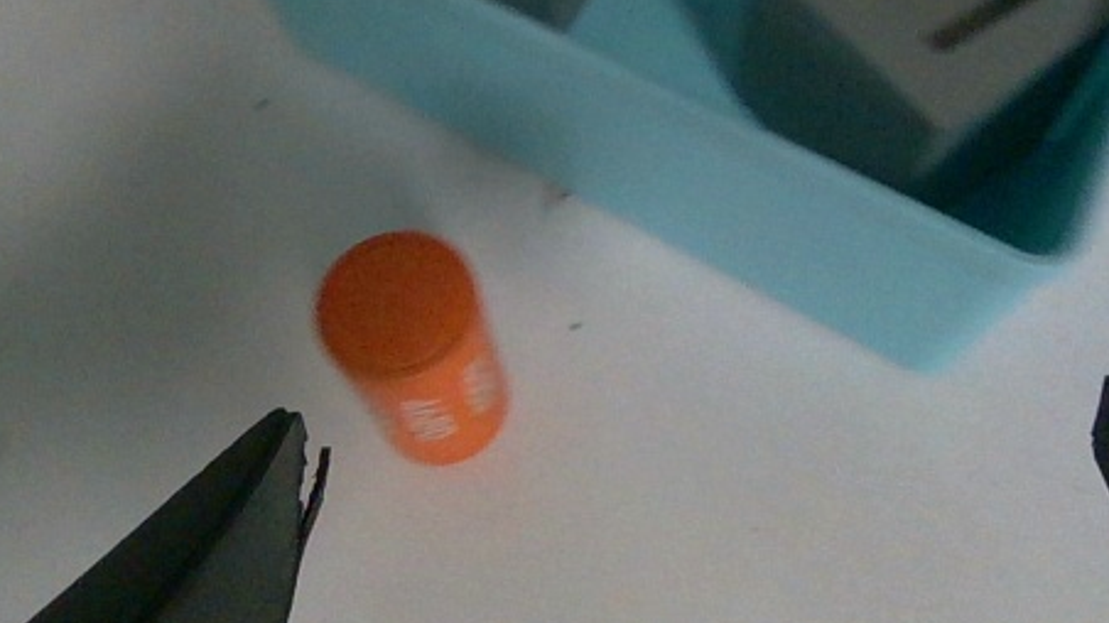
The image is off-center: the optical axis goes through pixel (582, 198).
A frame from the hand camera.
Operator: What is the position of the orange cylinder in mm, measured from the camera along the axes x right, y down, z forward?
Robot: (-51, 31, 270)
